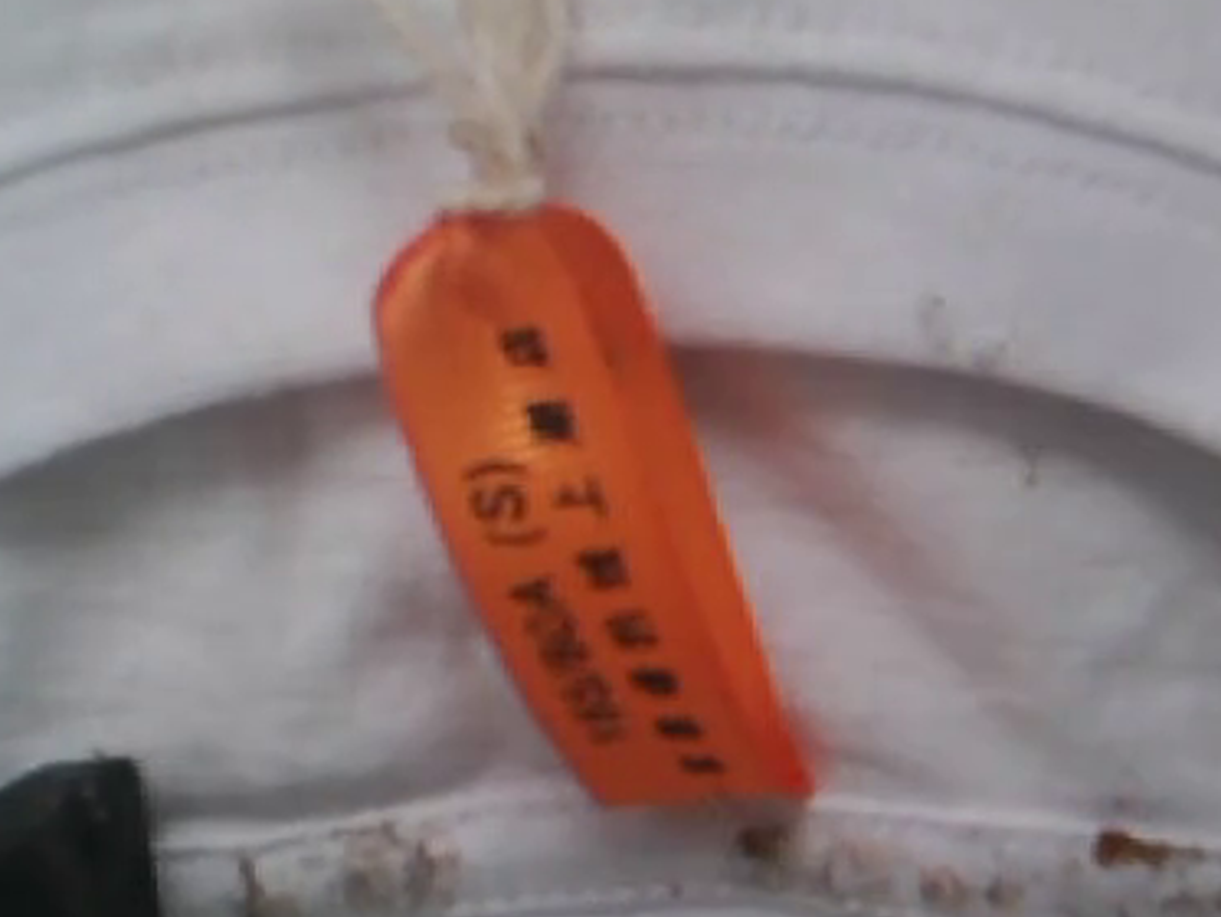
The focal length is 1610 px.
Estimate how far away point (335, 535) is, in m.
0.108
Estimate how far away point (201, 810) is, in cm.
11.6
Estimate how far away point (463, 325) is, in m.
0.088
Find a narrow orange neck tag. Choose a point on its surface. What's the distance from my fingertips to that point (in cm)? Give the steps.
Where the fingertips would meet: at (805, 880), depth ~ 12.0 cm
Narrow orange neck tag: at (522, 352), depth ~ 8.9 cm
Ahead = object depth - fingertip depth = 8.9 - 12.0 = -3.1 cm
Right of the fingertips ~ -1.6 cm
Down from the fingertips ~ -3.7 cm
Straight-line distance = sqrt(ahead**2 + right**2 + down**2) = sqrt((-3.1)**2 + (-1.6)**2 + (-3.7)**2) = 5.1 cm
